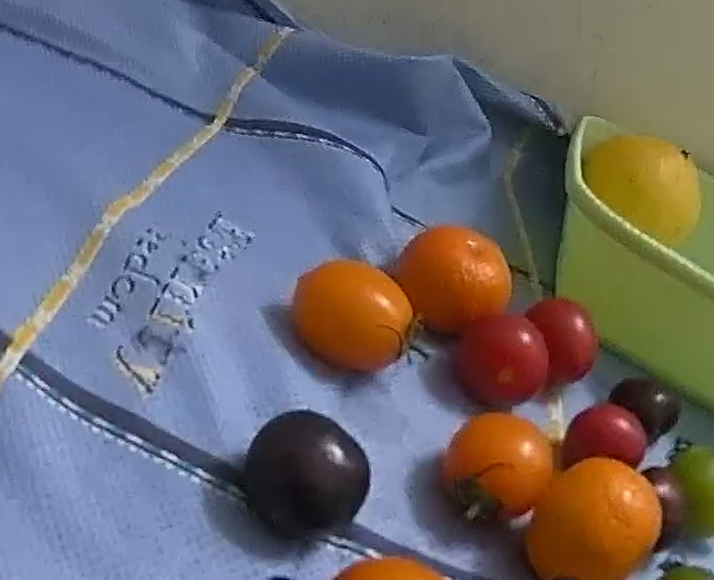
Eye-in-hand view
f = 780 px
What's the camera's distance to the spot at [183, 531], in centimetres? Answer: 16.2 cm or so.
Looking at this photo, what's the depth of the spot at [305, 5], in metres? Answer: Roughly 0.381 m from the viewpoint.
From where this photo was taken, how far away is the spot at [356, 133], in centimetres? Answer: It's about 34.3 cm away.
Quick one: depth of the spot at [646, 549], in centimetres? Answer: Roughly 18.0 cm.
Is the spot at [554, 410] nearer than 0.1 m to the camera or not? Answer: No.
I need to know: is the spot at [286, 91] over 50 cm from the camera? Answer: No.
